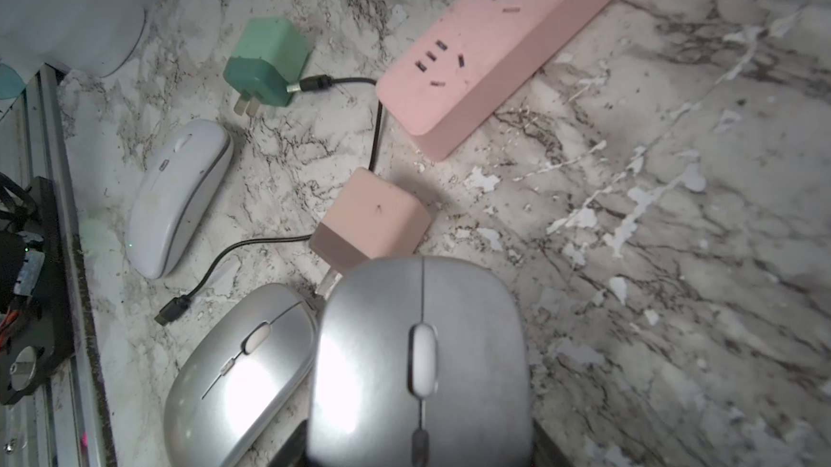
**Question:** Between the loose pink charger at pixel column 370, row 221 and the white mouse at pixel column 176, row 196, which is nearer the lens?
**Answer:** The loose pink charger

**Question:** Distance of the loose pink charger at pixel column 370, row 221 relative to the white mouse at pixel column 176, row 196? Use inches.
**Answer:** 5.9 in

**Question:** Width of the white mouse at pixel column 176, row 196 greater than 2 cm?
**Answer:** Yep

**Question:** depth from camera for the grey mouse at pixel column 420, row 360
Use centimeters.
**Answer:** 7.5 cm

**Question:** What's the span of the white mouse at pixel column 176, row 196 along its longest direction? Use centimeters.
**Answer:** 10.9 cm

